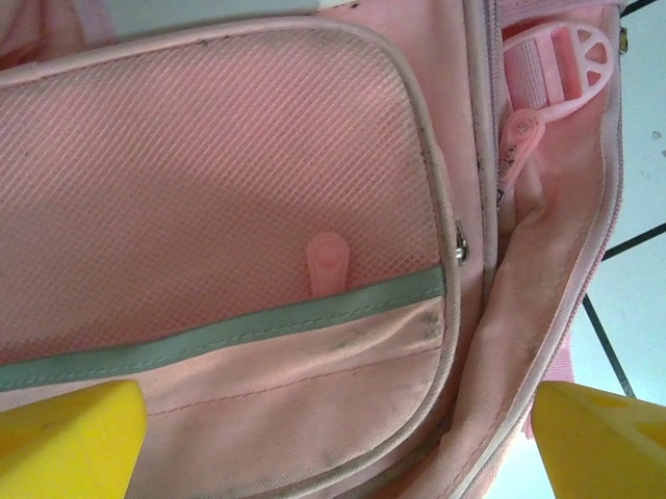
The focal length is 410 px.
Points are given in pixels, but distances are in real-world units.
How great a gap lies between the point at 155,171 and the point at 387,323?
89 mm

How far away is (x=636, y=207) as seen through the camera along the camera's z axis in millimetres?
192

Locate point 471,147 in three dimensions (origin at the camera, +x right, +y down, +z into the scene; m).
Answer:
(0.049, -0.037, 0.143)

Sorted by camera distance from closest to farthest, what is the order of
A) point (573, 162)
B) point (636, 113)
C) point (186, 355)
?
point (186, 355) < point (573, 162) < point (636, 113)

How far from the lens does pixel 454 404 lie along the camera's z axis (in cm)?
14.4

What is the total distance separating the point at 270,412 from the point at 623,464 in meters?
0.095

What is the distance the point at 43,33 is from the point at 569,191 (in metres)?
0.197

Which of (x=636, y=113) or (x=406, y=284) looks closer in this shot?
(x=406, y=284)

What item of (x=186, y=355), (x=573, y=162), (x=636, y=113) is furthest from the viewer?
(x=636, y=113)

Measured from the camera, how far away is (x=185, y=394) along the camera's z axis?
0.420 ft

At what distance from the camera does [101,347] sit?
5.17 inches

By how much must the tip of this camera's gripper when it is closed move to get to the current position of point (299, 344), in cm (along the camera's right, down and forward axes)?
(-1.1, -0.6, 3.2)

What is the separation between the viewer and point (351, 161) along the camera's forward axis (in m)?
0.132

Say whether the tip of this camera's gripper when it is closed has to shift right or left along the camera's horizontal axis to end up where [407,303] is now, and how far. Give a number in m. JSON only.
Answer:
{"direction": "right", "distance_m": 0.022}

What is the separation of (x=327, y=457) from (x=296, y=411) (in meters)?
0.018

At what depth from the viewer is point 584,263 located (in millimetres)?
136

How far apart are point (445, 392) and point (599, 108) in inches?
4.42

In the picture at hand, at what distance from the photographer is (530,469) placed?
198mm

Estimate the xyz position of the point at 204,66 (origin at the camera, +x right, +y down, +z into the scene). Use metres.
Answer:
(-0.040, -0.059, 0.131)

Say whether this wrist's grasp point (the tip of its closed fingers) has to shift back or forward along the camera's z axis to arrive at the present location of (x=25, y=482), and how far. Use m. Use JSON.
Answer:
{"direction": "back", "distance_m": 0.034}

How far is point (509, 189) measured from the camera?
15.2 cm

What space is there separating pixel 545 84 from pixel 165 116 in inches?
5.17

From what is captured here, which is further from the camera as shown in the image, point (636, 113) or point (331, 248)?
point (636, 113)

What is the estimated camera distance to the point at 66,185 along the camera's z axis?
0.432ft

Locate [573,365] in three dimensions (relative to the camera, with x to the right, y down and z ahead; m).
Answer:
(0.116, 0.054, 0.196)

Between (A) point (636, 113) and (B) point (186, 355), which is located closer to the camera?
(B) point (186, 355)

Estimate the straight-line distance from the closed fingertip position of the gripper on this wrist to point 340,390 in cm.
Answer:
4.0
